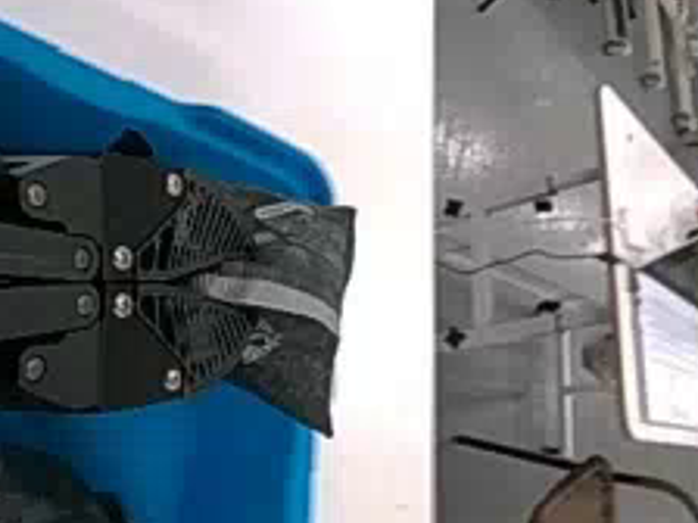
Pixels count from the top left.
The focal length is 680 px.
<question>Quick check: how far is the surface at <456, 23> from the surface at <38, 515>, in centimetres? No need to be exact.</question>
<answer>221 centimetres</answer>
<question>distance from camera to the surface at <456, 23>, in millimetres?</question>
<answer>2232 millimetres</answer>
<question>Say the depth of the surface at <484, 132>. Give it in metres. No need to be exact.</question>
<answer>2.26 metres</answer>
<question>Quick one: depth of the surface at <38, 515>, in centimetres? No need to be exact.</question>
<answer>26 centimetres</answer>
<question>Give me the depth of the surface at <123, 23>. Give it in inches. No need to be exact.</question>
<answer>15 inches</answer>
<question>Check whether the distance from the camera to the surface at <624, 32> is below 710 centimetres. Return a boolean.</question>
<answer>True</answer>
